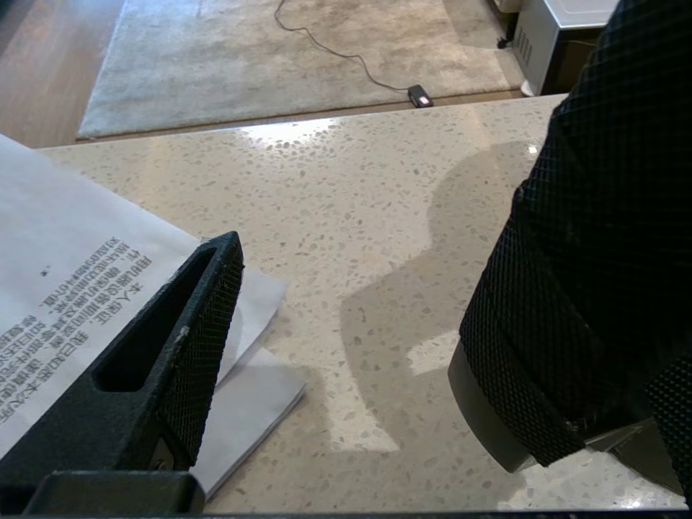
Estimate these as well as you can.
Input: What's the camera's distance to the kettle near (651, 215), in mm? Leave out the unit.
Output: 49
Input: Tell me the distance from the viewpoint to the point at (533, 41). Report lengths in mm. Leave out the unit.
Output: 1535
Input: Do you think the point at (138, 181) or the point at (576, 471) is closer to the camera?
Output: point at (576, 471)
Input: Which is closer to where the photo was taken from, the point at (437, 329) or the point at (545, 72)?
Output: point at (437, 329)
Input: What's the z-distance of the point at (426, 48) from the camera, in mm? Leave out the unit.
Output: 1789
